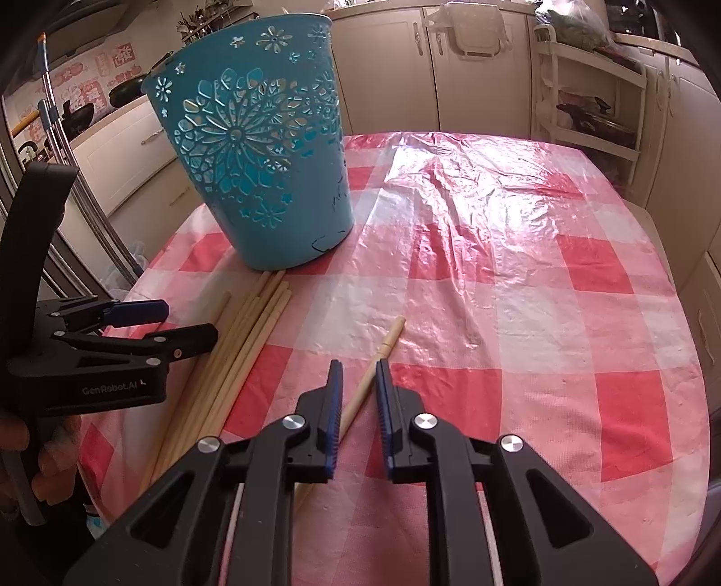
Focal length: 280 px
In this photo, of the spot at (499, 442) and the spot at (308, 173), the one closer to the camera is the spot at (499, 442).
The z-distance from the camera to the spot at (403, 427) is three inches.
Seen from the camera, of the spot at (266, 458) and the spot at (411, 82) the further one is the spot at (411, 82).
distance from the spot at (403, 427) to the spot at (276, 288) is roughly five inches
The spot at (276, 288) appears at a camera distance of seven inches.
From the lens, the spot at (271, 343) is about six inches away.
